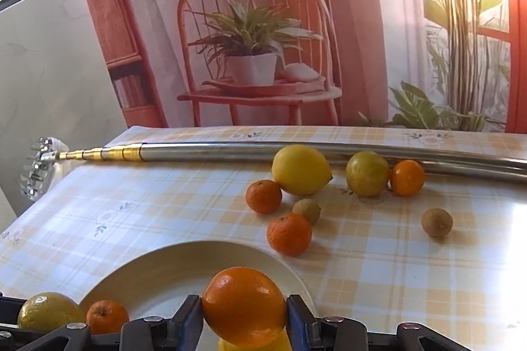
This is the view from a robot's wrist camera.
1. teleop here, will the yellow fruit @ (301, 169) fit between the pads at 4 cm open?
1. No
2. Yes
1.
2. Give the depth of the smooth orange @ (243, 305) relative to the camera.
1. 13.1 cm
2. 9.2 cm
1.
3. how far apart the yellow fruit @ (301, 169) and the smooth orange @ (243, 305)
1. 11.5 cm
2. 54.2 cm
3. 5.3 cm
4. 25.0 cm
4.
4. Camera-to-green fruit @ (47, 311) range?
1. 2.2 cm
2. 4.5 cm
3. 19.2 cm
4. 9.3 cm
3.
